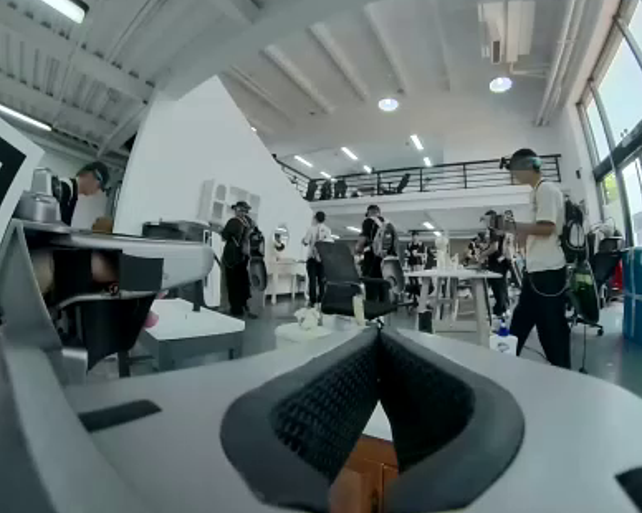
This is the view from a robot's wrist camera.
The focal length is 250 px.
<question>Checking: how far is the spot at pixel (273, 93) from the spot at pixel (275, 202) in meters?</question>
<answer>3.77 m.</answer>
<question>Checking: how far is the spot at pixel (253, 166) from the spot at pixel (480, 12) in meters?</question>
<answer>4.93 m.</answer>
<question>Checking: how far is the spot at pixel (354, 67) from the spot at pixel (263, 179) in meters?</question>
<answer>3.77 m.</answer>
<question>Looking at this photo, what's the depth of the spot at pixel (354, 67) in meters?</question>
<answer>5.20 m.</answer>
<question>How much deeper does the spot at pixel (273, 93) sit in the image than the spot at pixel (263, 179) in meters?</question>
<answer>1.59 m.</answer>
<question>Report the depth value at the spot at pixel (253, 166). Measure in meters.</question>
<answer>4.55 m.</answer>
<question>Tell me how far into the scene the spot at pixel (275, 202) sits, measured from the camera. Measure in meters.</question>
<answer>5.17 m.</answer>
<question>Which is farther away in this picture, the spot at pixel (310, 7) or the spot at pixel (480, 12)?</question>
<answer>The spot at pixel (480, 12).</answer>
